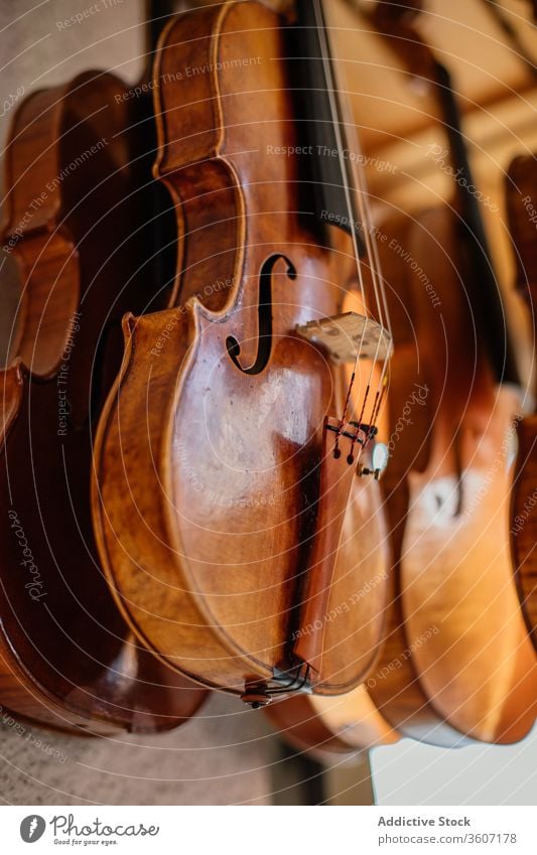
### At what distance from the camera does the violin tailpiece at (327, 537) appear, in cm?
50.6 cm

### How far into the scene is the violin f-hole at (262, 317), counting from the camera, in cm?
50.8 cm

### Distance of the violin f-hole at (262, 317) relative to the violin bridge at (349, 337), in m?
0.045 m

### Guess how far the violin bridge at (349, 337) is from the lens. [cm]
53.5 cm

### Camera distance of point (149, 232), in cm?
58.8 cm

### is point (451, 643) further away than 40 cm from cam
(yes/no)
Yes

